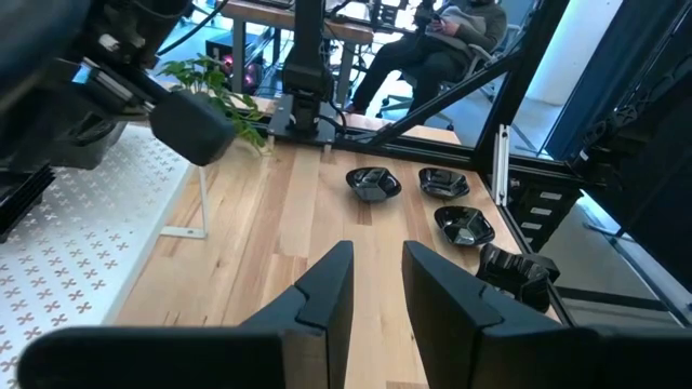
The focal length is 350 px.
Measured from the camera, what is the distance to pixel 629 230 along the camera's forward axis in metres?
2.041

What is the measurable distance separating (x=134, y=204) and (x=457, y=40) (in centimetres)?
273.1

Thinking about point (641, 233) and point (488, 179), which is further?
point (641, 233)

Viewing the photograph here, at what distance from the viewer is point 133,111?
206mm

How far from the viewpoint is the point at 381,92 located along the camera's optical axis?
3.123 m

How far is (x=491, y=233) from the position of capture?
1.666ft

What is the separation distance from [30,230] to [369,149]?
53.3 centimetres

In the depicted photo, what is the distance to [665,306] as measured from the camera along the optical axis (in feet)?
5.509

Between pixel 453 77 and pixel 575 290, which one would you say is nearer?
pixel 575 290

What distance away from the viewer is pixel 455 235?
0.498 m

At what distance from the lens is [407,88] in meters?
3.153

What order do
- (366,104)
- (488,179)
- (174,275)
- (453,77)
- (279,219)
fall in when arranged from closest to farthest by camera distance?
(174,275) → (279,219) → (488,179) → (453,77) → (366,104)

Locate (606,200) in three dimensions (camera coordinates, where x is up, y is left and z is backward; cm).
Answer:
(-1.4, -165.3, -222.4)

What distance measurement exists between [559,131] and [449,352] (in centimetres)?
324.1

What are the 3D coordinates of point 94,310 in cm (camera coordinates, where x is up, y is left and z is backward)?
(-6.3, 14.1, -19.3)

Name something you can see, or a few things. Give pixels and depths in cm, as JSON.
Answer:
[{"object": "table", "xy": [282, 228], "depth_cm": 47.4}]

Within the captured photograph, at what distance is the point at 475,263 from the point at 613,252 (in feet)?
6.553

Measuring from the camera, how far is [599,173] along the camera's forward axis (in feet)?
2.315
